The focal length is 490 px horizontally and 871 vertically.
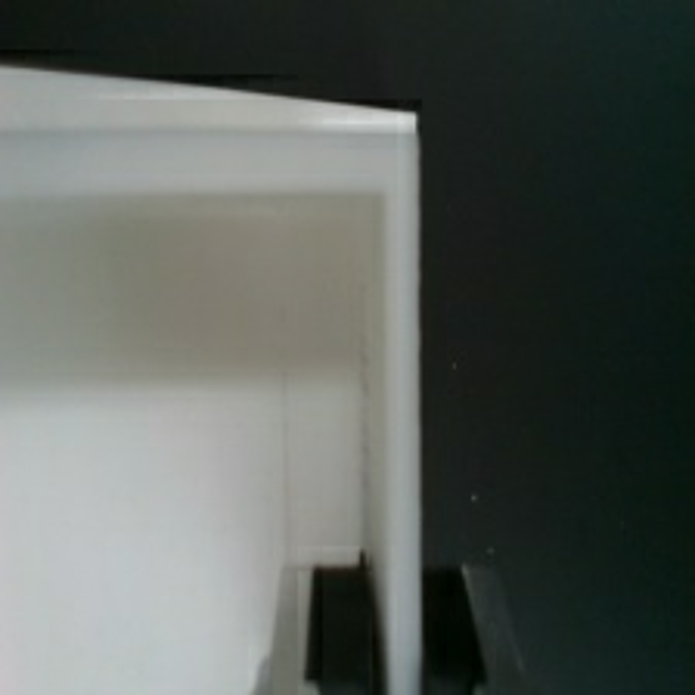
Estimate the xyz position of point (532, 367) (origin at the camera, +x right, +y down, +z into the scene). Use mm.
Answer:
(71, 6, 194)

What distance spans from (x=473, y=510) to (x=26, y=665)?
0.495 ft

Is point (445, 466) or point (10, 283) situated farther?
point (445, 466)

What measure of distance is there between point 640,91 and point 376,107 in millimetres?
107

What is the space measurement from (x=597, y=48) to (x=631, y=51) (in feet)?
0.049

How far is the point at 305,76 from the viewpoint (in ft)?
0.580

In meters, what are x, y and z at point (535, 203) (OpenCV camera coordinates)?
(0.071, -0.030, 0.192)

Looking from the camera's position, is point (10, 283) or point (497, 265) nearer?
point (10, 283)

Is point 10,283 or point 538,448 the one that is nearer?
point 10,283

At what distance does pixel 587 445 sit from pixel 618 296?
0.118 ft

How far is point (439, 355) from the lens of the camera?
187 mm

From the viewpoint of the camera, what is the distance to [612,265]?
197mm

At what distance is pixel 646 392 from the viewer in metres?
0.201

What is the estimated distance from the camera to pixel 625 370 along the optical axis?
0.199 metres

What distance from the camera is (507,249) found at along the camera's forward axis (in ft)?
0.625

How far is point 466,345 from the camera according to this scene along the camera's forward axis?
0.189m

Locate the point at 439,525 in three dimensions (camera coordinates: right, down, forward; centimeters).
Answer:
(3.3, 4.0, 19.0)

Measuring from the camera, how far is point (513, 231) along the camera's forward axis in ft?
0.625

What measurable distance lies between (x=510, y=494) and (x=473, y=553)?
0.020m

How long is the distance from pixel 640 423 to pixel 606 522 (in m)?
0.027

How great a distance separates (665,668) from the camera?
20.7 centimetres
